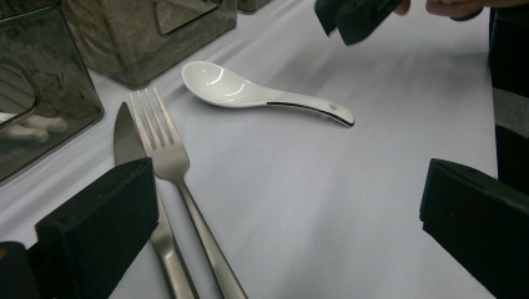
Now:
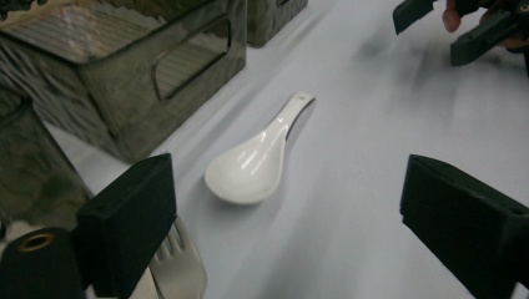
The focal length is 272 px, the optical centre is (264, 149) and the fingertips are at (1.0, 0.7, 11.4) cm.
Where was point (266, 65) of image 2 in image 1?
[253, 28]
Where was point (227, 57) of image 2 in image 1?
[219, 15]
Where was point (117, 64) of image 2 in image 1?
out of view
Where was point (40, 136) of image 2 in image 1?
[67, 37]
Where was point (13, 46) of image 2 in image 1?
out of view
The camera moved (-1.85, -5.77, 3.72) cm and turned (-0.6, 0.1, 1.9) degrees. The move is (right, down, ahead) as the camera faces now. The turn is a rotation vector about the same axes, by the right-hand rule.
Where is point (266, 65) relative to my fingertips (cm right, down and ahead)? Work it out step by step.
Match in image 1: (253, 28)
Lens distortion: small
With the camera's turn undone = (253, 28) rotated by (0.6, -0.1, -1.9) degrees = (248, 25)
Shift in y = 25 - 65 = -40 px
Pixels from centre = 25 - 149 = -124 px
Depth = (focal length * move down - pixels from centre * move ahead) / shift = (272 * (-5.77) - (-124) * 3.72) / (-40) = (-1569.44 - (-461.28)) / (-40) = -1108.16 / (-40) = 27.7 cm
Right of the camera = (x - centre x) * depth / focal length = (266 - 264) * 27.7 / 272 = 0.2 cm
Down from the camera = (y - centre y) * depth / focal length = (65 - 149) * 27.7 / 272 = -8.6 cm
Offset = (right, down, depth) - fingertips = (0.2, -8.6, 27.7) - (1.0, 0.7, 11.4) = (-0.8, -9.3, 16.3) cm
If I closed now, would that point be between the fingertips? no
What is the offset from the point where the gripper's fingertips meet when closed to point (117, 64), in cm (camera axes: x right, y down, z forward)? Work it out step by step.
Match in image 1: out of view, so can't triangulate
Estimated depth ≈ 13.6 cm
Right of the camera = (x - centre x) * depth / focal length = (117 - 264) * 13.6 / 272 = -7.4 cm
Down from the camera = (y - centre y) * depth / focal length = (64 - 149) * 13.6 / 272 = -4.2 cm
Offset = (right, down, depth) - fingertips = (-7.4, -4.2, 13.6) - (1.0, 0.7, 11.4) = (-8.4, -4.9, 2.2) cm
If I closed now, would that point be between the fingertips? no
